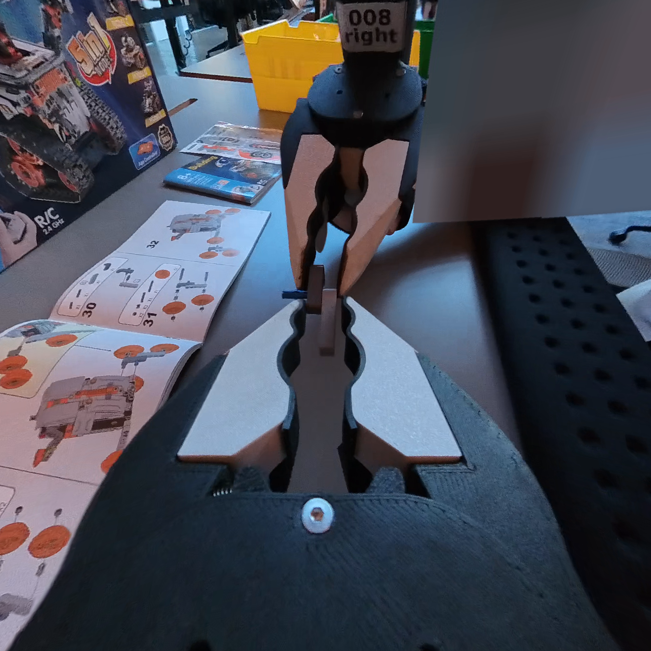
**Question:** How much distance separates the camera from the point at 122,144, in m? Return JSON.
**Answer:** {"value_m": 0.324}

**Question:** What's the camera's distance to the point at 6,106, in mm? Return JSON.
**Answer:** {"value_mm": 221}

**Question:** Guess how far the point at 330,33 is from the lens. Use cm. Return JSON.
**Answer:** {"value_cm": 55.6}

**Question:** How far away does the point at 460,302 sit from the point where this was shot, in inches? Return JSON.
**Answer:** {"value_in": 9.4}

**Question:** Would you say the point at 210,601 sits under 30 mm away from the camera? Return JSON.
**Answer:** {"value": false}

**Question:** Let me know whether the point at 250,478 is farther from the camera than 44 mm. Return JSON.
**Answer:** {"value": true}

